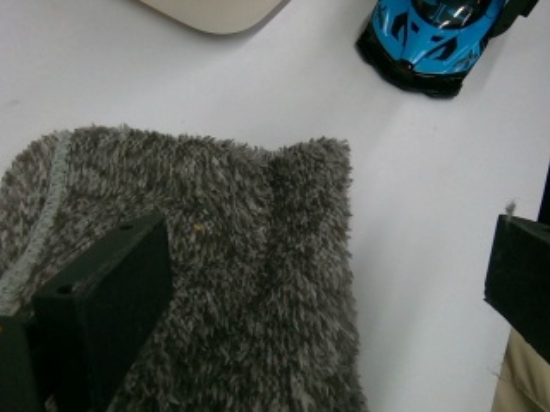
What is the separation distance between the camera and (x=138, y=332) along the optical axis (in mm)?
78

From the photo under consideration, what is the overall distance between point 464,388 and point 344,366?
0.247 feet

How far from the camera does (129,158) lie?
0.144 m

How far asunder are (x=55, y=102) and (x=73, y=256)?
0.338 feet

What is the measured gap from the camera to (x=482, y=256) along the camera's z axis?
0.175m

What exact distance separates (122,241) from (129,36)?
0.177 m

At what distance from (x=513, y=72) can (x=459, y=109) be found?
55 millimetres

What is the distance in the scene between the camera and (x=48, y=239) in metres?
0.133

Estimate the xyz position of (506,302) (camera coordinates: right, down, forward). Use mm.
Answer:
(56, 23, 86)

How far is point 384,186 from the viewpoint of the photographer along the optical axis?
0.186m

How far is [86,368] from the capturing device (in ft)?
0.203

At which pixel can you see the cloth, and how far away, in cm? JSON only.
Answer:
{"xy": [215, 224], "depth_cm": 14.0}

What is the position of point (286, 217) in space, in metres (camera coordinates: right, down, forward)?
(0.005, 0.004, 0.144)

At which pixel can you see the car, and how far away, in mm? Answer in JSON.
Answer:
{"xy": [428, 40], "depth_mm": 201}

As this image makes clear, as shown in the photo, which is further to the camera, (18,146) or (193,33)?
(193,33)

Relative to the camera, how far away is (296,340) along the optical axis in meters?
0.111

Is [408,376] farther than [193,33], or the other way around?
[193,33]

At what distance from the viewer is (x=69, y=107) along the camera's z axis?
7.52 inches

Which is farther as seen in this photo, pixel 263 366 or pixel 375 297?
pixel 375 297
